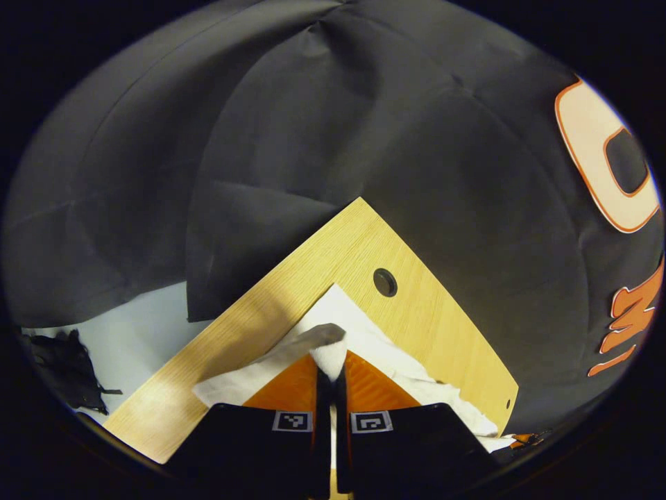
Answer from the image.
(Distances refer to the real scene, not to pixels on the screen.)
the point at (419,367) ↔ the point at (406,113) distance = 0.45 metres
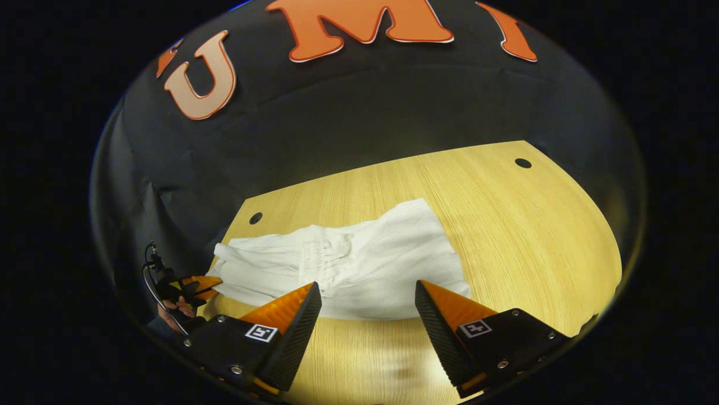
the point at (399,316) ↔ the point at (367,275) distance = 0.09 metres
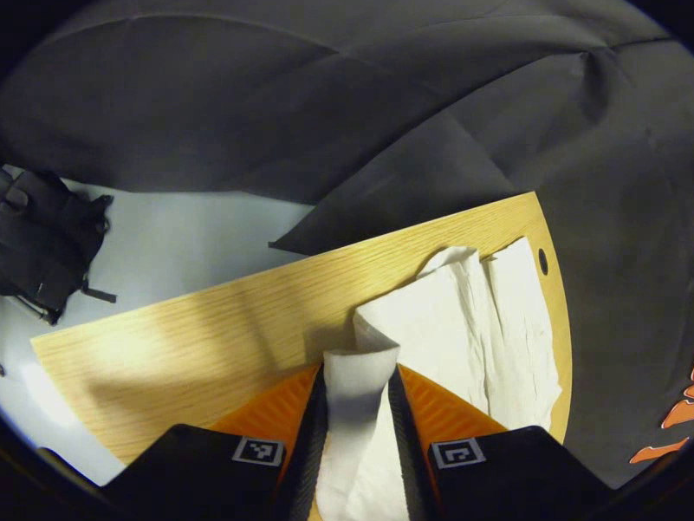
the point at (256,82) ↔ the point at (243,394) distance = 0.45 metres
